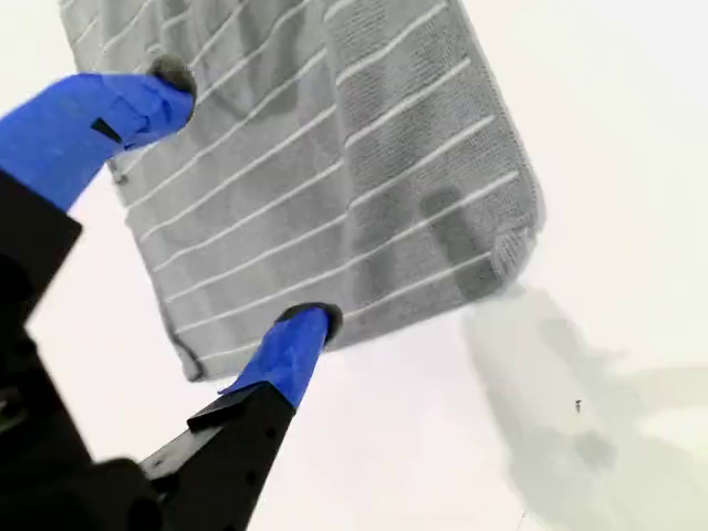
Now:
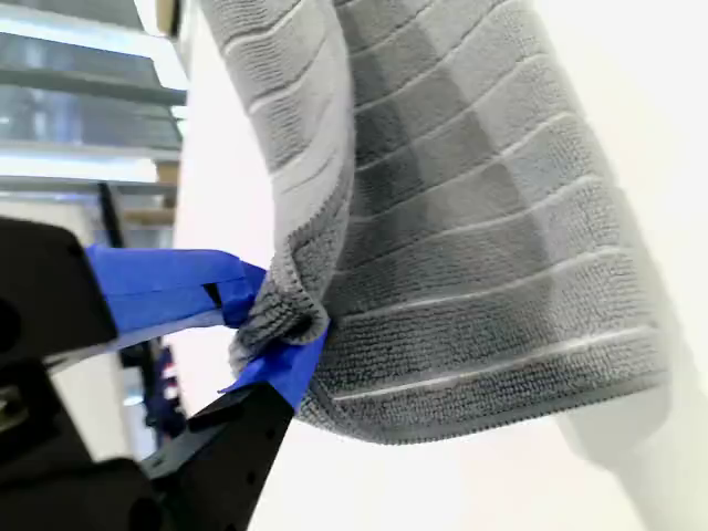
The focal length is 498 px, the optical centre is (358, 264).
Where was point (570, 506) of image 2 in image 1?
[382, 349]
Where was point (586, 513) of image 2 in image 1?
[394, 351]
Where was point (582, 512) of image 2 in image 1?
[390, 351]
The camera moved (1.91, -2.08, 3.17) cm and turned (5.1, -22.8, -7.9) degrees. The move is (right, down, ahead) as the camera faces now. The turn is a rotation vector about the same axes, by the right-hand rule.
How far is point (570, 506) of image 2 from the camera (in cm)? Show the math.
In image 1: (382, 349)
Lens distortion: small
Corrected for the turn = (382, 349) rotated by (-5.1, 22.8, 7.9) degrees = (581, 425)
Disparity in y = 425 − 506 = -81 px
Pixels from centre = 425 − 264 = 161 px
Depth = (focal length × move down − pixels from centre × move ahead) ÷ disparity = (498 × (-2.08) − 161 × 3.17) ÷ (-81) = (-1035.84 − 510.37) ÷ (-81) = -1546.21 ÷ (-81) = 19.1 cm
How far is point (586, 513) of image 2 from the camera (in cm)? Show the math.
In image 1: (394, 351)
Lens distortion: small
Corrected for the turn = (394, 351) rotated by (-5.1, 22.8, 7.9) degrees = (595, 431)
Disparity in y = 431 − 513 = -82 px
Pixels from centre = 431 − 264 = 167 px
Depth = (focal length × move down − pixels from centre × move ahead) ÷ disparity = (498 × (-2.08) − 167 × 3.17) ÷ (-82) = (-1035.84 − 529.39) ÷ (-82) = -1565.23 ÷ (-82) = 19.1 cm
